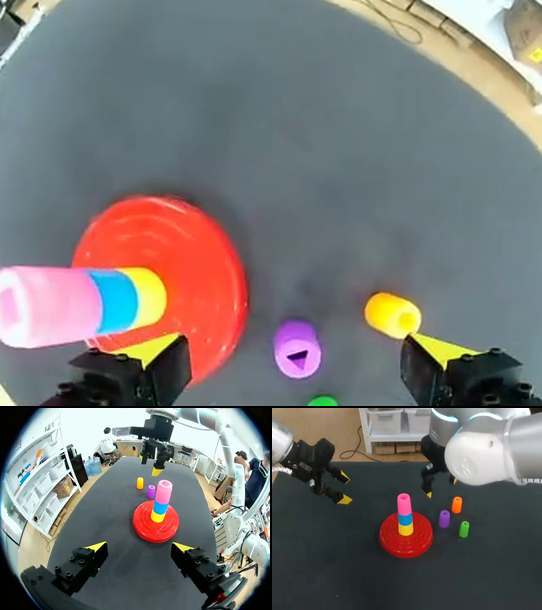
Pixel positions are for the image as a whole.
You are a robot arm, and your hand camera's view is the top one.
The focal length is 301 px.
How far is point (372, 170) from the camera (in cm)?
26.4
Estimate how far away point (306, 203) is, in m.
0.26
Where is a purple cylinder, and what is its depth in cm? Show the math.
Pixel: (298, 347)
Opposite edges: (274, 349), (320, 349)
Span in pixels = 320 − 274 = 46 px
Actual span ≈ 3.1 cm
Depth = focal length × actual span / span in pixels = 301 × 3.1 / 46 = 20.3 cm
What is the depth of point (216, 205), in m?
0.25
